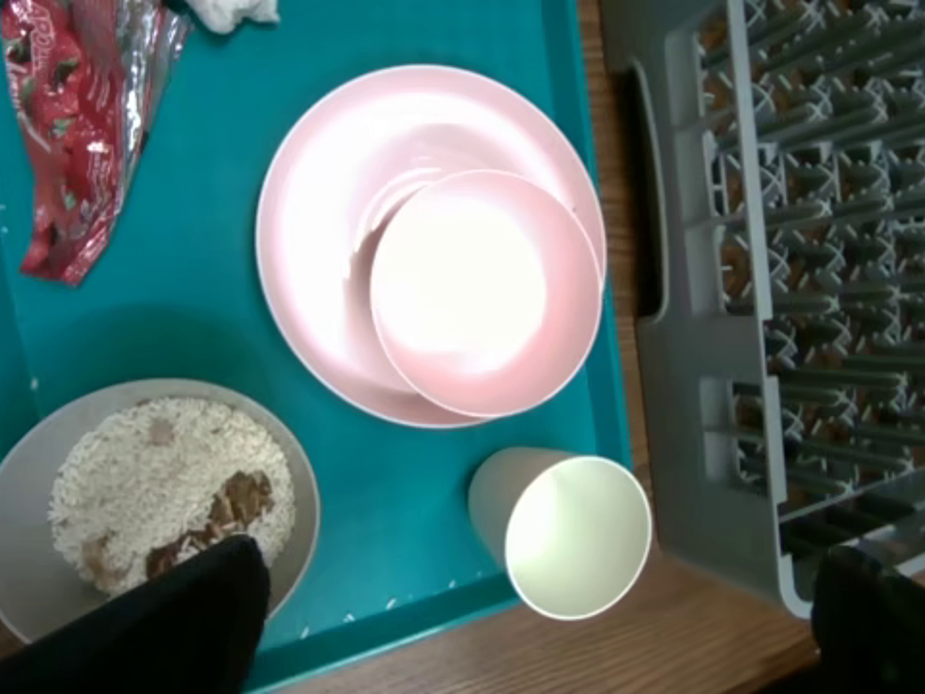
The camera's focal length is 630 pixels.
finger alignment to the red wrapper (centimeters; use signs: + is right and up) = [-18.9, +7.1]
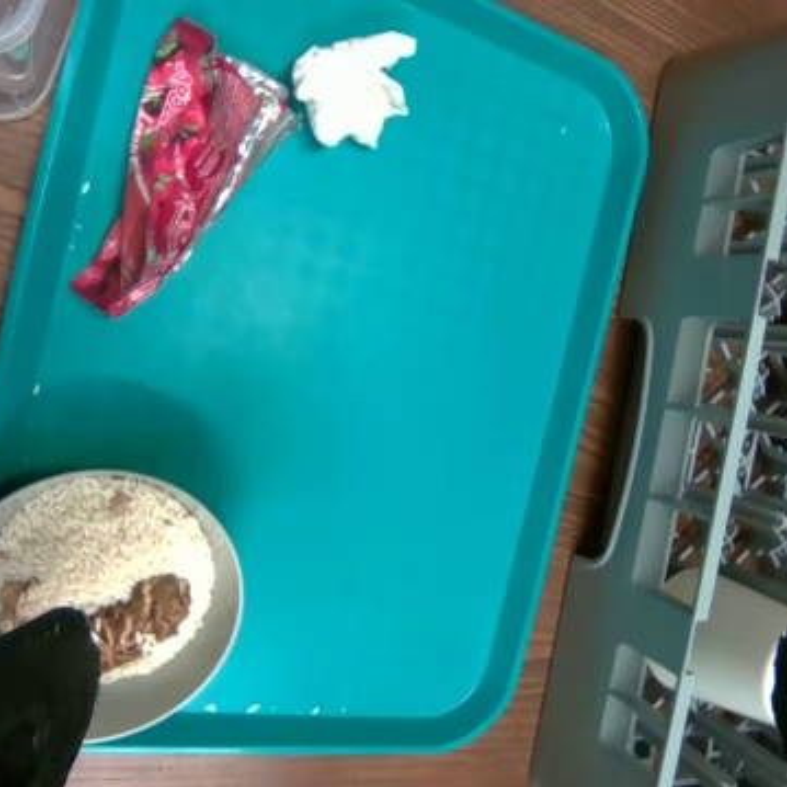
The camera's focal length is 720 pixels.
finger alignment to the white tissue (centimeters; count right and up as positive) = [-4.1, +5.2]
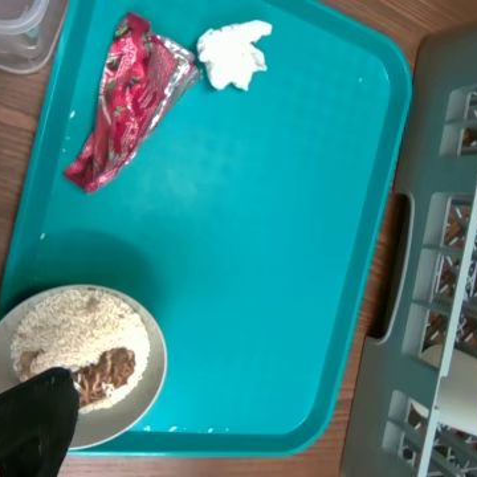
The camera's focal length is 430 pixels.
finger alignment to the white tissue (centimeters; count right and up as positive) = [-4.1, +5.2]
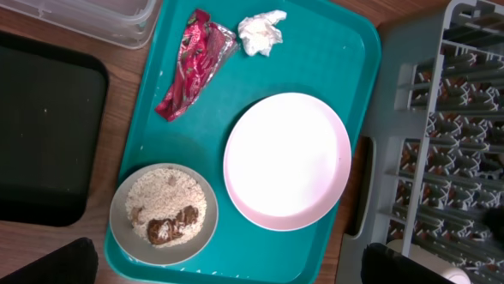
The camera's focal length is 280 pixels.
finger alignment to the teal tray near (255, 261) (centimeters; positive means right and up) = [+3.6, -24.1]
